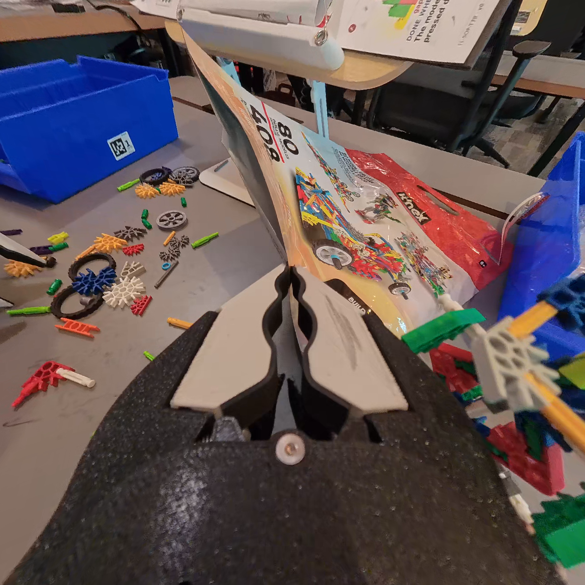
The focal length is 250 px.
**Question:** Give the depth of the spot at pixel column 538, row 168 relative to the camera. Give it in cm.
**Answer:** I'd say 142.3 cm.

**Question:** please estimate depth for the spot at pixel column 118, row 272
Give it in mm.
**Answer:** Its depth is about 276 mm.

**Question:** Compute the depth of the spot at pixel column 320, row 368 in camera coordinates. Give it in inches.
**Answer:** 2.9 in or so.

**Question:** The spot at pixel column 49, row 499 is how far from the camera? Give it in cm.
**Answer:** Approximately 15.6 cm.

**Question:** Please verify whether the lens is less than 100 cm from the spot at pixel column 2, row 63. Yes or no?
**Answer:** yes

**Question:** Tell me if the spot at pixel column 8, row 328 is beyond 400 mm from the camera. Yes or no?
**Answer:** no

